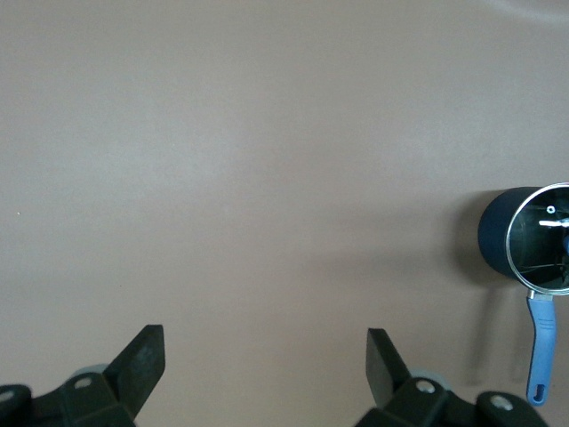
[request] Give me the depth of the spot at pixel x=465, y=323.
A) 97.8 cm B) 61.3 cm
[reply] B)
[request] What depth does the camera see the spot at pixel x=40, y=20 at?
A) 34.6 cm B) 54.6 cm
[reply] B)
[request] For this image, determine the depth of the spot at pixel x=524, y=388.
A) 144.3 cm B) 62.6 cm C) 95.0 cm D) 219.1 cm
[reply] B)
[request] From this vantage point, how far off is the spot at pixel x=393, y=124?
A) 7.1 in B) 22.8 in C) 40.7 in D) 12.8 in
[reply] B)
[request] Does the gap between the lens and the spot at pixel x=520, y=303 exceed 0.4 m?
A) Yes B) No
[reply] A)
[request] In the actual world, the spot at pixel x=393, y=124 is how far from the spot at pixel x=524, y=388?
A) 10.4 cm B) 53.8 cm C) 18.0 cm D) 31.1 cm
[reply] B)
